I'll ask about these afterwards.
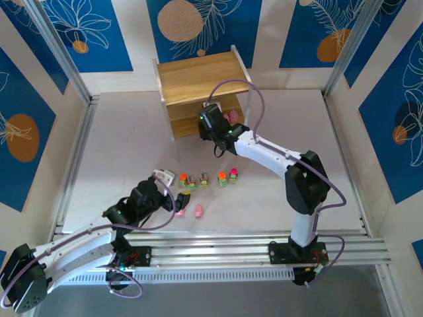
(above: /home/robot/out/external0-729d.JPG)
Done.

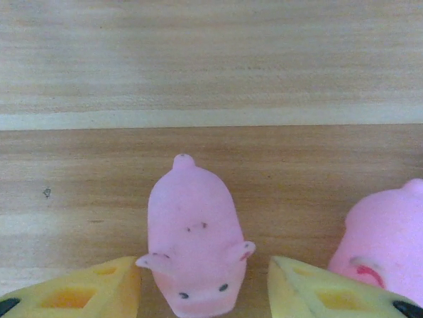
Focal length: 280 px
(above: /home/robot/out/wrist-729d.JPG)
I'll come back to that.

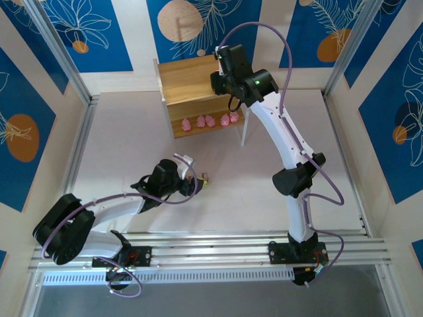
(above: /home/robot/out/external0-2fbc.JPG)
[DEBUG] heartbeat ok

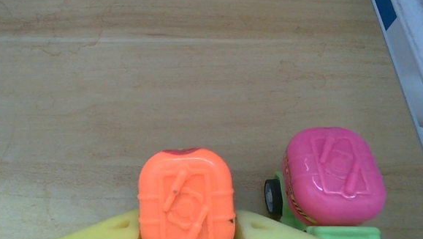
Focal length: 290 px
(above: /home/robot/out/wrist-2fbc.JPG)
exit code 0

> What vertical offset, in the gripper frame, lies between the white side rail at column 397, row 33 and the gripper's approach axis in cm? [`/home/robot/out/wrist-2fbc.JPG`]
That's 4.9 centimeters up, gripper frame.
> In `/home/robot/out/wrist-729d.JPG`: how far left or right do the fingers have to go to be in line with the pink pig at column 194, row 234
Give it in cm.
Roughly 0.3 centimeters left for the pink pig at column 194, row 234.
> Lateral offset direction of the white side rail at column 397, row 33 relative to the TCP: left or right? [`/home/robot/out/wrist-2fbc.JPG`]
Hmm, right.
